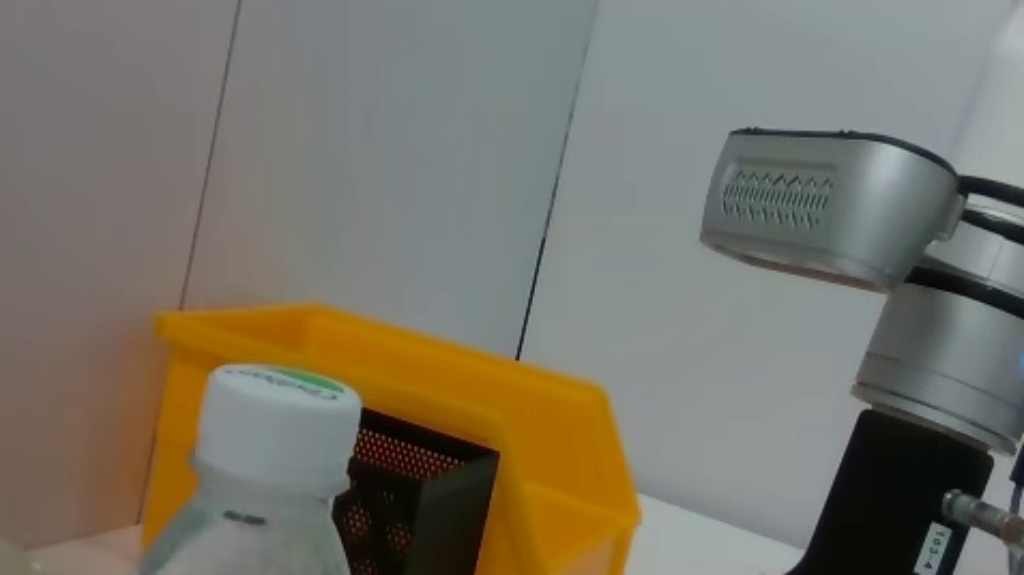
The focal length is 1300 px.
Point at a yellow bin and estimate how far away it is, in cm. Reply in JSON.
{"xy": [561, 515], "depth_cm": 68.5}
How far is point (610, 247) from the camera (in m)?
1.030
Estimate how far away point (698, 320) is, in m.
0.997
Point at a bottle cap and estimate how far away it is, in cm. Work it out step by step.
Position in the image: (280, 425)
Edges: (203, 411), (354, 442)
Size in pixels = sqrt((354 - 203)^2 + (442 - 411)^2) = 154 px
Physical size: about 3.1 cm
Depth = focal length * physical size / size in pixels = 1300 * 3.1 / 154 = 26.2 cm
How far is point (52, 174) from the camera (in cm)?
57.6
